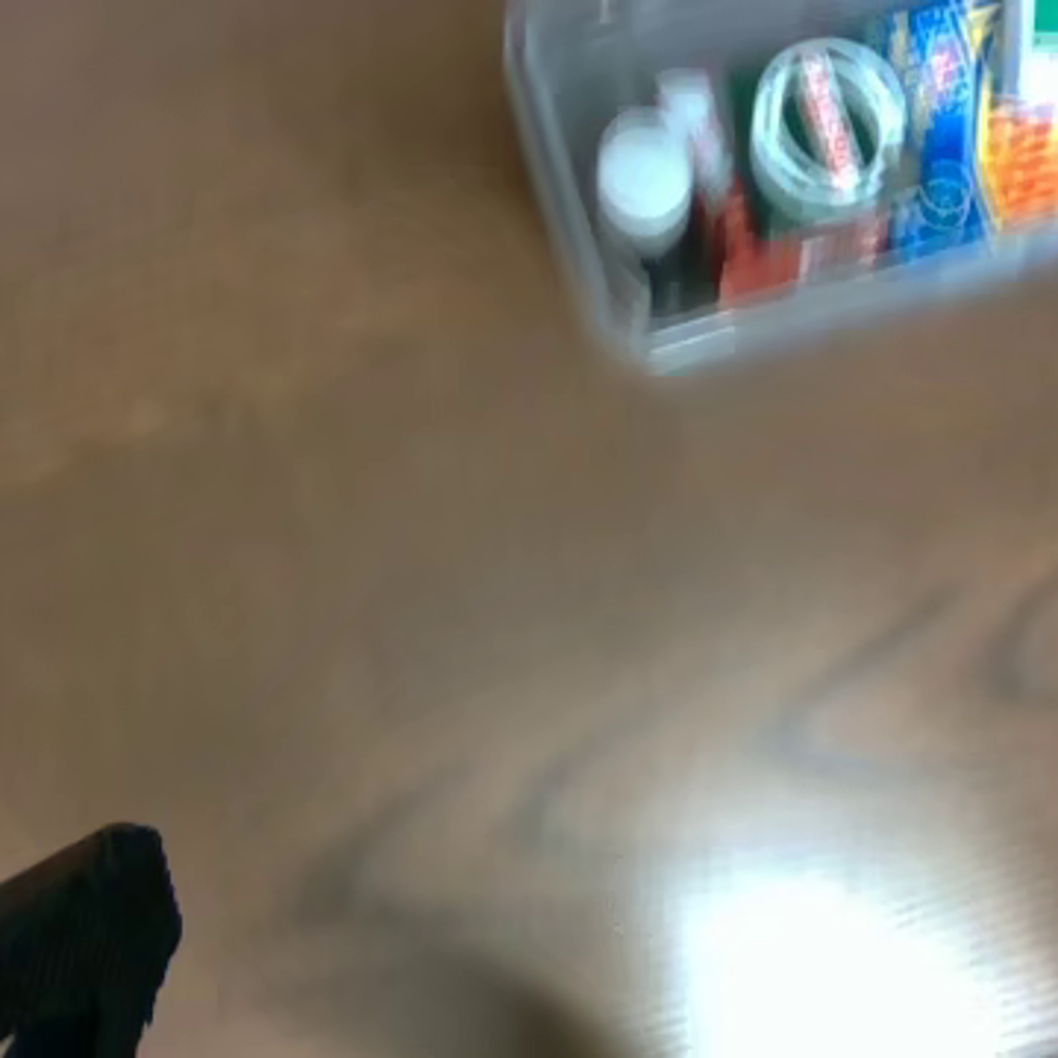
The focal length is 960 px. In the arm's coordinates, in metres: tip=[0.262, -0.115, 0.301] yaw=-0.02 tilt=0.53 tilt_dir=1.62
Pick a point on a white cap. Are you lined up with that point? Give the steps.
White cap: at (642, 177)
Going straight down, the gripper lands at: (626, 663)
Error right in the image ≈ 0.005 m
Error up in the image ≈ 0.159 m
Image right, in the arm's axes = (cos(yaw), sin(yaw)) = (cos(-0.02), sin(-0.02)) = (1.000, -0.020)
Image up, in the arm's axes = (-sin(yaw), cos(yaw)) = (0.020, 1.000)
Move = error right · image right + error up · image up = 0.005 · (1.000, -0.020) + 0.159 · (0.020, 1.000) = (0.008, 0.159) m
New position = tip + move = (0.262, -0.115) + (0.008, 0.159) = (0.270, 0.044) m
Distance to move = √(0.008² + 0.159²) = 0.159 m
Lined up (within 0.02 m)? 0.159 ≥ 0.02, so no
